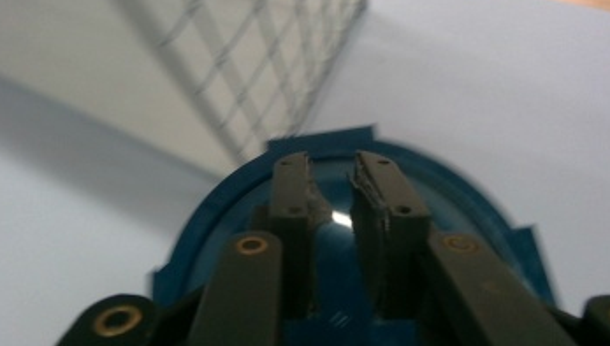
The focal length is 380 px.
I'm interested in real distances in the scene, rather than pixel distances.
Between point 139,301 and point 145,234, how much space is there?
0.193m

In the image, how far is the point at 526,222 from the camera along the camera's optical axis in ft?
0.697

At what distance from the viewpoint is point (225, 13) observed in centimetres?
27.0

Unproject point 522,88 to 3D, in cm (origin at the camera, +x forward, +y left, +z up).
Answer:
(23.9, -13.7, 5.3)

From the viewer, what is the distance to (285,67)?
24.9cm

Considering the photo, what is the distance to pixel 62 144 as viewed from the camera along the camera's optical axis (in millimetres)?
266

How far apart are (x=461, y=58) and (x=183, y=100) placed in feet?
0.608

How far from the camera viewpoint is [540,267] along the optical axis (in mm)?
139

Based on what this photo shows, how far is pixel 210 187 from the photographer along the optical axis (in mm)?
242

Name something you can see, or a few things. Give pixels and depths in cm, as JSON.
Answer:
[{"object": "blue lid", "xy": [482, 208], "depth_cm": 15.2}]

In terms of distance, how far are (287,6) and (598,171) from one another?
21.9cm

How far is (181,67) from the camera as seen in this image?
25.8cm

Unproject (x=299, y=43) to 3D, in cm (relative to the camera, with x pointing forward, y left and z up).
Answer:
(25.5, 0.4, 8.8)

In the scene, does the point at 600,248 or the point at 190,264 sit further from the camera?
the point at 600,248

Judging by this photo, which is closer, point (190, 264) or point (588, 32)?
point (190, 264)

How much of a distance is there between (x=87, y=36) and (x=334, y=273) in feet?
0.868

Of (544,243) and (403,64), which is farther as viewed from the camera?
(403,64)

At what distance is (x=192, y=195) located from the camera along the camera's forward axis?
242 mm
